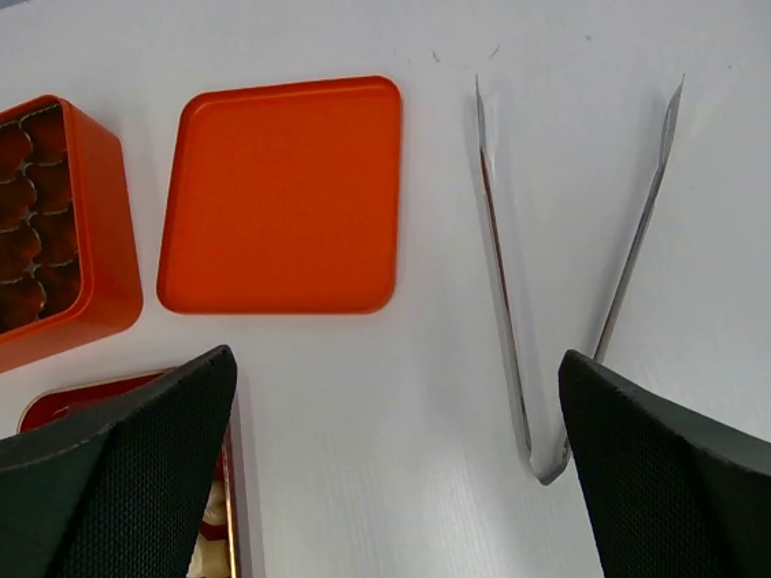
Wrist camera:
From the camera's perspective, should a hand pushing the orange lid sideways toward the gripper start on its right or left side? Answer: left
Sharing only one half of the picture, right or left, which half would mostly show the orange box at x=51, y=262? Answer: left
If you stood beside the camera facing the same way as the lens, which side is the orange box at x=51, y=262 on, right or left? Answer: left
